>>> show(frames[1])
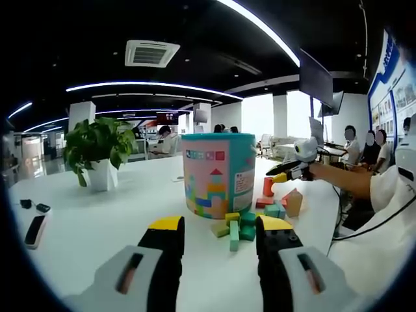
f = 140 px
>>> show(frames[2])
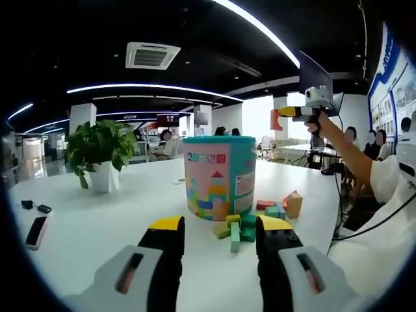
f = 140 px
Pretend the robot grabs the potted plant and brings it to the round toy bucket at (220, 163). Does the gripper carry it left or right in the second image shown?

right

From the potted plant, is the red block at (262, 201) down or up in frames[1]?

down

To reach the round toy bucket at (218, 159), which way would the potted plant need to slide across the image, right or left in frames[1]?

right

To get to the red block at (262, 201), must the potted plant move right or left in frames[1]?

right

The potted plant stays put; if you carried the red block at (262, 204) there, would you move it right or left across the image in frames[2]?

left

